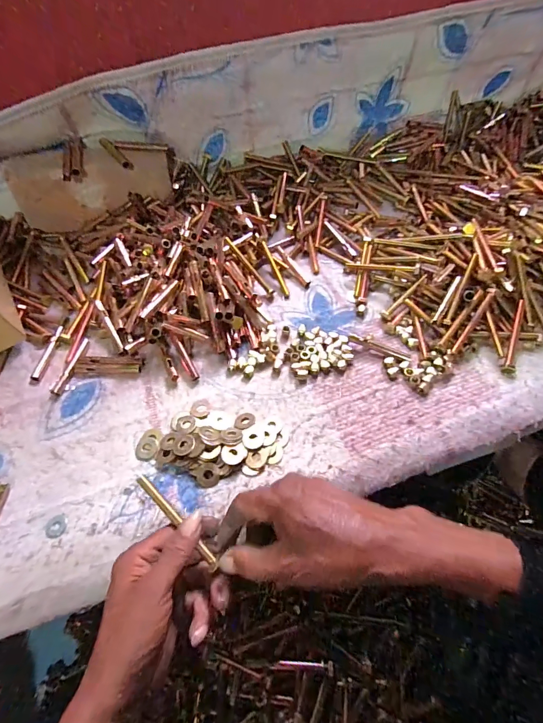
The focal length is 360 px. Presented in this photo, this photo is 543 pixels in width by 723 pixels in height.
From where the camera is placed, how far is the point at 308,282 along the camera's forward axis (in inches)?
22.11

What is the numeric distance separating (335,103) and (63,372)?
655 mm

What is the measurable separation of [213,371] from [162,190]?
36.0 cm

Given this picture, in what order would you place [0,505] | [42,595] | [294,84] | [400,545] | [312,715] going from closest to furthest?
[400,545]
[42,595]
[0,505]
[312,715]
[294,84]

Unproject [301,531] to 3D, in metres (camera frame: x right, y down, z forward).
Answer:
(0.021, 0.117, 0.250)

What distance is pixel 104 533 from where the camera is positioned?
14.32 inches

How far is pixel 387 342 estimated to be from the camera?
500mm

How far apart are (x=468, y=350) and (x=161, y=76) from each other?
0.59 metres

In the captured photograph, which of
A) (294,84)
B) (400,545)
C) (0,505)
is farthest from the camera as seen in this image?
(294,84)

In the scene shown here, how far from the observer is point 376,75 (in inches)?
25.79

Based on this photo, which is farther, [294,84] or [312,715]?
[294,84]

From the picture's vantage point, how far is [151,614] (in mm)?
261

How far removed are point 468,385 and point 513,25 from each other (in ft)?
2.29

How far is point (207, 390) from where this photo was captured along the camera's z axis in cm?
46.0

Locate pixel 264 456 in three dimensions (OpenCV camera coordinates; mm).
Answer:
(-8, 105, 401)

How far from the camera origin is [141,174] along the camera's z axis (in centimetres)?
60.4

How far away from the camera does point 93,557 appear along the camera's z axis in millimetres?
352

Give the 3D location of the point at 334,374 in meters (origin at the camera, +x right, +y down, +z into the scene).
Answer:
(0.082, 0.017, 0.473)

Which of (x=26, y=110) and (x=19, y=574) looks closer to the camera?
(x=19, y=574)

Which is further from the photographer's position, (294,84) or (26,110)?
(294,84)

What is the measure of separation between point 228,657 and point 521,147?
106.0 cm

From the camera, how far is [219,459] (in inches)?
15.56

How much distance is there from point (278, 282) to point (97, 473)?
0.35 metres
